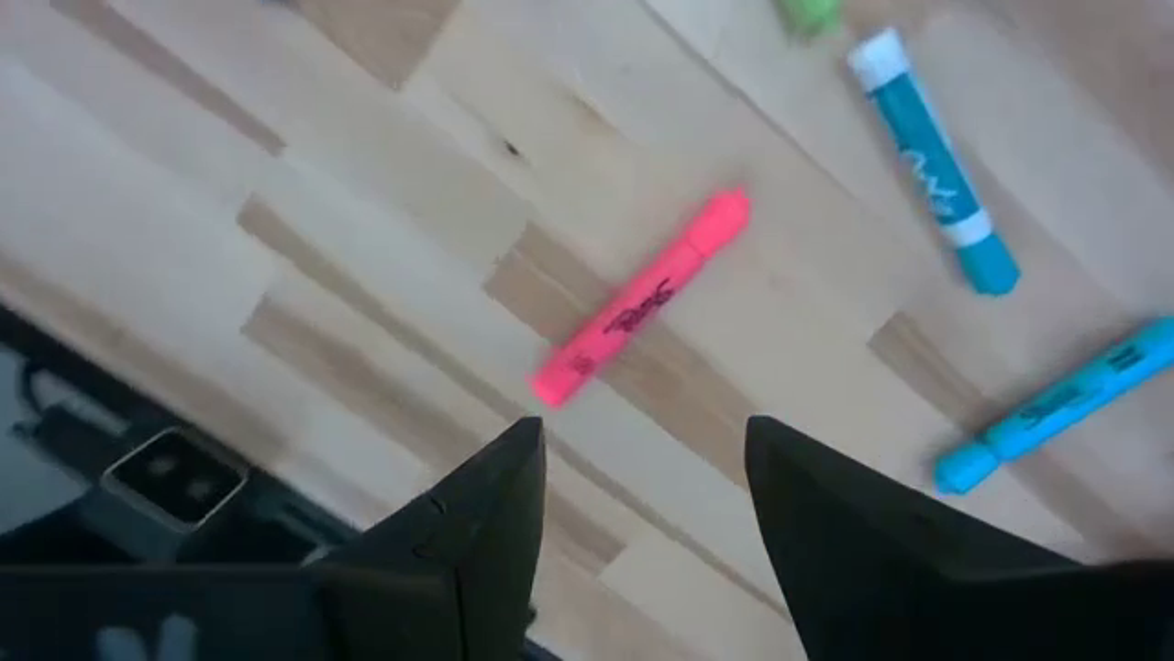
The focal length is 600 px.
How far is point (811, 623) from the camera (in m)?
0.082
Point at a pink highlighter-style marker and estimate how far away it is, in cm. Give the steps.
Position in the image: (641, 300)
Edges: (538, 398), (746, 195)
Apparent size = sqrt((746 - 538)^2 + (398 - 195)^2) = 291 px
Physical size ≈ 12.2 cm
Distance from the camera = focal length * physical size / apparent size = 600 * 12.2 / 291 = 25.2 cm
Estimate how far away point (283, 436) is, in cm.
28.4
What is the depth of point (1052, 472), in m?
0.285
